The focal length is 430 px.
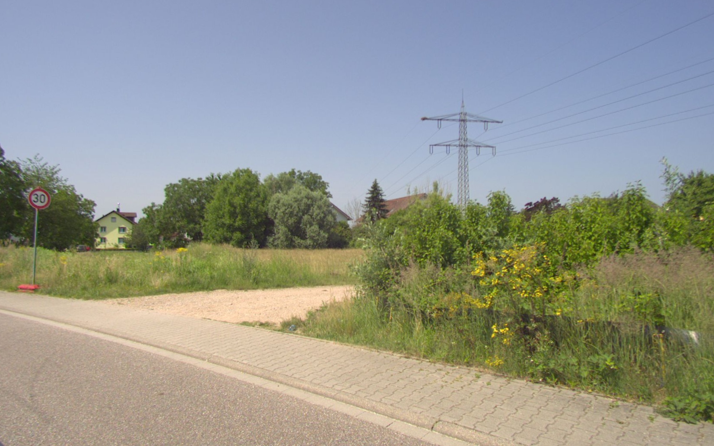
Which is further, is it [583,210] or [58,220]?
[58,220]

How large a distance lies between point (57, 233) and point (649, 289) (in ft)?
231

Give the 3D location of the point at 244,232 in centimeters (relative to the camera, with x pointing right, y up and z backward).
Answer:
(-1481, -127, -5574)

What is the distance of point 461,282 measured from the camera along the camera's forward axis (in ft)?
19.6

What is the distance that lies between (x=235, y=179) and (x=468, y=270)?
5667 centimetres

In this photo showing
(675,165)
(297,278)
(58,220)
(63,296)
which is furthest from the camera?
(58,220)

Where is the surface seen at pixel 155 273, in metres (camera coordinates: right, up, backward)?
(-5.95, -1.46, -12.34)

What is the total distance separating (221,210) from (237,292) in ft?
145

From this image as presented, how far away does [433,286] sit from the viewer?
6.37 metres

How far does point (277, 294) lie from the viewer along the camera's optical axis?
38.9ft

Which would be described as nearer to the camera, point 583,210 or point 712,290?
point 712,290

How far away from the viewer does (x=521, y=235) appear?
270 inches

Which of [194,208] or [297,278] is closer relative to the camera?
[297,278]

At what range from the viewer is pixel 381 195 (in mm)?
75520

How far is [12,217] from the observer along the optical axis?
59.6 metres

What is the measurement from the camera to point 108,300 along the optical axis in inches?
396

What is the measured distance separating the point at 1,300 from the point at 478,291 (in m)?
11.6

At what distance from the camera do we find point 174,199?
59.6 m

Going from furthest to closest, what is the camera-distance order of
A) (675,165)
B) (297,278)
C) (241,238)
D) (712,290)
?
(241,238), (297,278), (675,165), (712,290)

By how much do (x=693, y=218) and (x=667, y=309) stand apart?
2.29 m

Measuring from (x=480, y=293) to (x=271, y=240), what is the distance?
169 ft

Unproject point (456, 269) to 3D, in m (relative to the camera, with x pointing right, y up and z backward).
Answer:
(1.42, -0.65, -6.22)

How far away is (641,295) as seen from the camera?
4517mm
